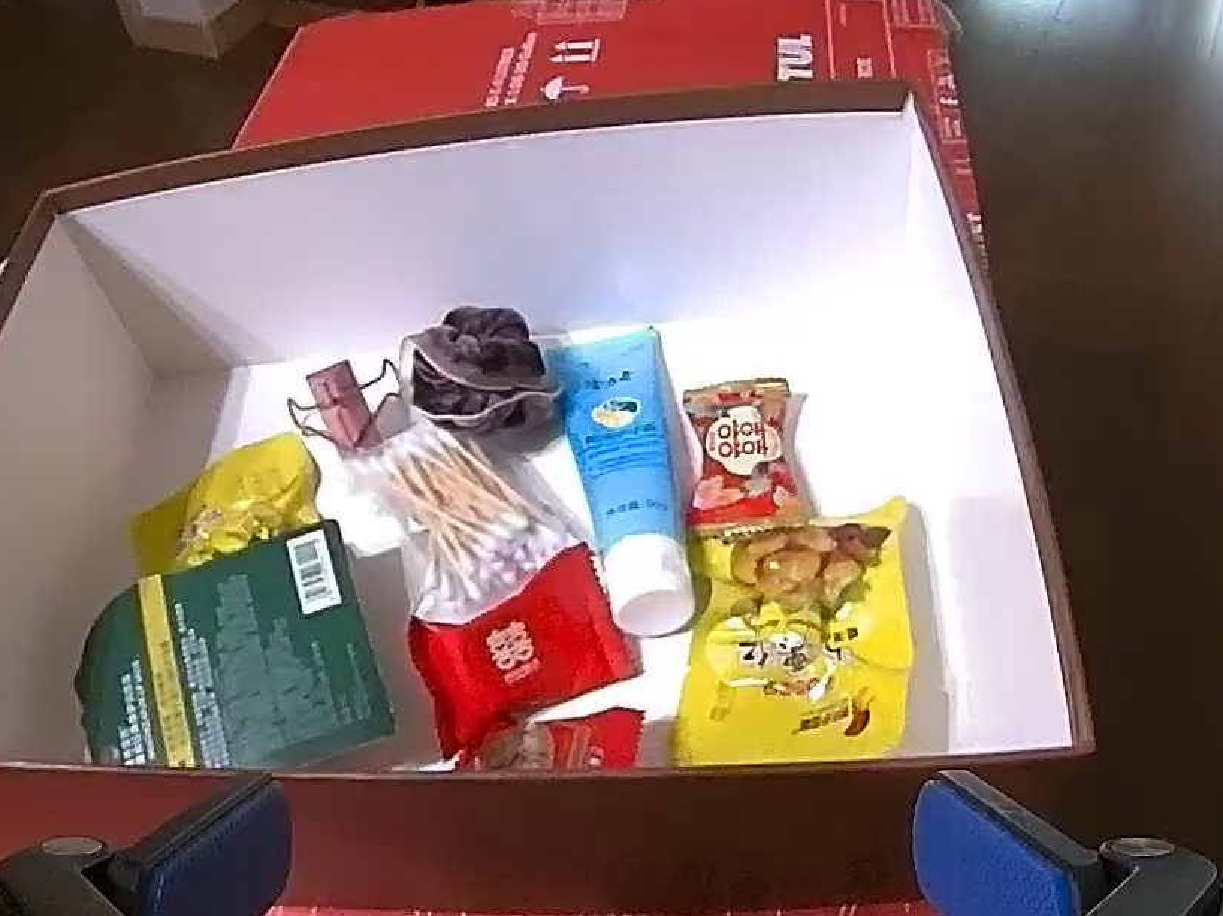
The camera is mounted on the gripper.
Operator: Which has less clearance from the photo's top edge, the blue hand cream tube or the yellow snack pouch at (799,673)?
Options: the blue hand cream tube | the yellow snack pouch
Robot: the blue hand cream tube
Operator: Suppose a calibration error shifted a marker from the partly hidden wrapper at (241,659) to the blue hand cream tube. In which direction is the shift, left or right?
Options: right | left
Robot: right
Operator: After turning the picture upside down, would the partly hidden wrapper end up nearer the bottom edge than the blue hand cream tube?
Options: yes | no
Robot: no
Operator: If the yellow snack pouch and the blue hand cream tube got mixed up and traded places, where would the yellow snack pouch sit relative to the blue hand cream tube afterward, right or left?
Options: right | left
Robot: left
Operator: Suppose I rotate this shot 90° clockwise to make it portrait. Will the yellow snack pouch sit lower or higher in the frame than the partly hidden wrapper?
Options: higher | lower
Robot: lower
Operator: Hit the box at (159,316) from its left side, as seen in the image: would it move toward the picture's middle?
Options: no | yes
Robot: yes
